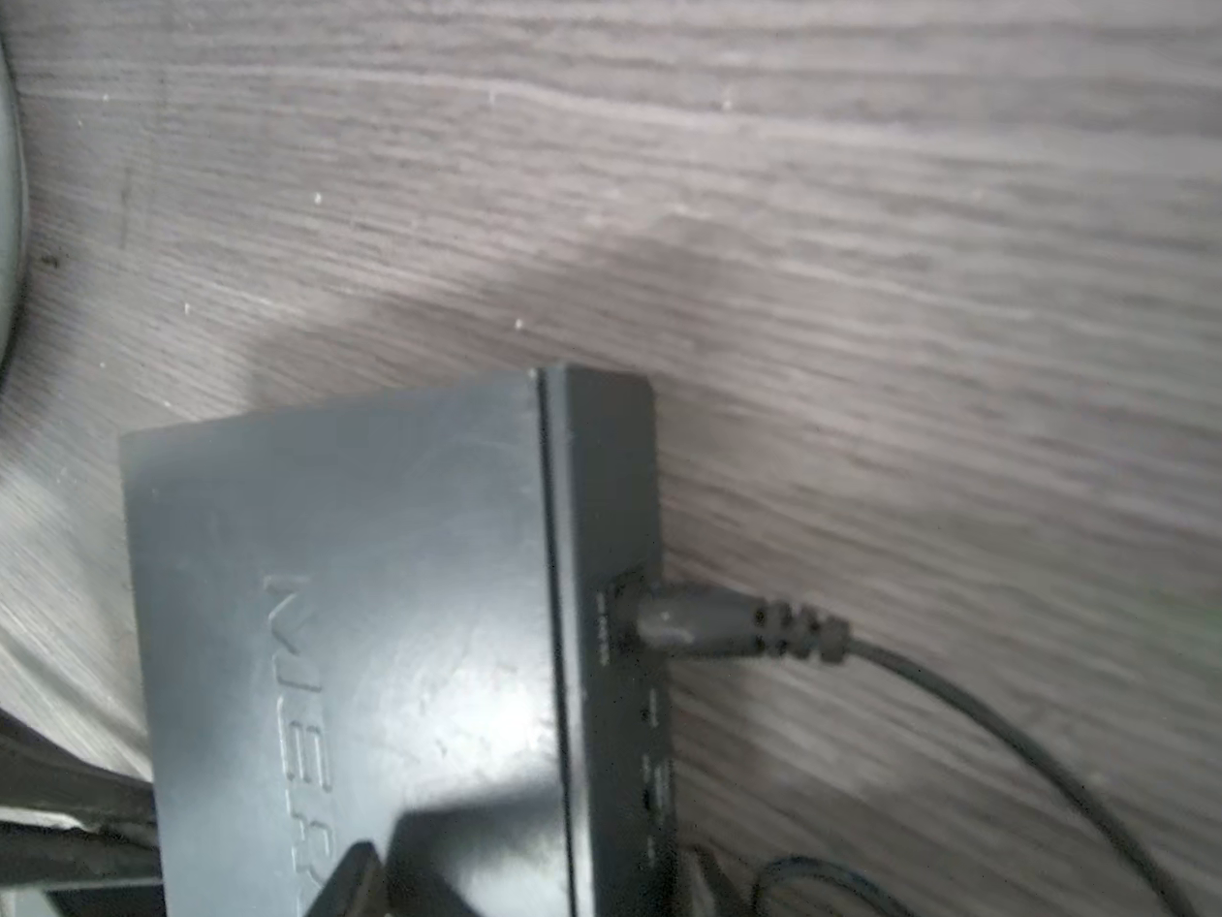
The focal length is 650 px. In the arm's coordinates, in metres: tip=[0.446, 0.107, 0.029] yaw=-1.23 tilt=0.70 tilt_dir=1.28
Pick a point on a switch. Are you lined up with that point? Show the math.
Switch: at (360, 675)
Spot straight below the gripper: (538, 881)
Error right in the image: about -0.021 m
Error up in the image: about 0.029 m
Image right, in the arm's axes = (cos(yaw), sin(yaw)) = (cos(-1.23), sin(-1.23)) = (0.334, -0.942)
Image up, in the arm's axes = (-sin(yaw), cos(yaw)) = (0.942, 0.334)
Move = error right * image right + error up * image up = -0.021 * (0.334, -0.942) + 0.029 * (0.942, 0.334) = (0.020, 0.029) m
New position = tip + move = (0.446, 0.107) + (0.020, 0.029) = (0.466, 0.136) m
Distance to move = sqrt(0.020^2 + 0.029^2) = 0.035 m
Lined up (within 0.02 m)? 0.035 >= 0.02, so no
